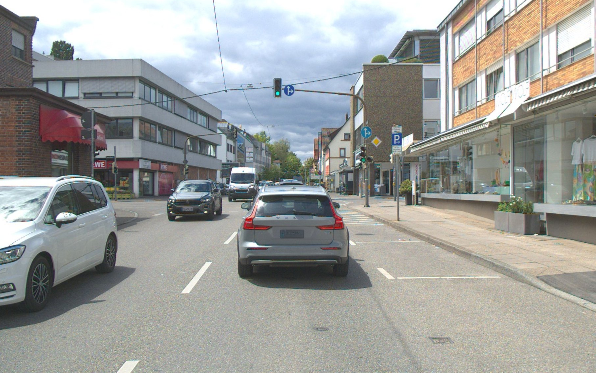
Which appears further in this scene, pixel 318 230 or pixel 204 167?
pixel 204 167

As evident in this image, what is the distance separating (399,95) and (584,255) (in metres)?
37.2

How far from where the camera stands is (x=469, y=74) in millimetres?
26432

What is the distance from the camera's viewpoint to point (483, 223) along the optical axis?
1712cm

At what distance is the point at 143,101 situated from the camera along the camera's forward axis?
164 ft

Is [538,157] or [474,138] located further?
[474,138]

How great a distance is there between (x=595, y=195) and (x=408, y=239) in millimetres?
4533

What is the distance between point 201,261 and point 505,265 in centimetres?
570

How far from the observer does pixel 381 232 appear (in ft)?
53.4

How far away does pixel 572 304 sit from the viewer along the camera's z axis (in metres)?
6.80

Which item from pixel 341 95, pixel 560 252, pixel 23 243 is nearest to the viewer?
pixel 23 243

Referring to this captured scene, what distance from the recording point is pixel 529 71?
66.2 feet

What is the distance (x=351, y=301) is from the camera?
714 centimetres

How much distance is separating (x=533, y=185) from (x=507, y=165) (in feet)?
10.4

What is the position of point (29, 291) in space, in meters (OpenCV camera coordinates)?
(-3.27, 1.22, 6.51)

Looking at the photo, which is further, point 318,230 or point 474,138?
point 474,138

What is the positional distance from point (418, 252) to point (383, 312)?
18.1 feet

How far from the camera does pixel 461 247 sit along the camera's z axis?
1177cm

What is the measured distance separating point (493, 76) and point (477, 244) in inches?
568

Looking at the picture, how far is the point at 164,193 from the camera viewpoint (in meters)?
57.6

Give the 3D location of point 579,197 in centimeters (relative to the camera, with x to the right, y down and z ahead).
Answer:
(671, 26, 1269)

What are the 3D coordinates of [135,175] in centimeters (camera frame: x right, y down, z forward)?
(-1526, -103, 5023)

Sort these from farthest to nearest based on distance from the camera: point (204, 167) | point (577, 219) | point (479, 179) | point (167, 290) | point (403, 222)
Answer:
point (204, 167)
point (479, 179)
point (403, 222)
point (577, 219)
point (167, 290)
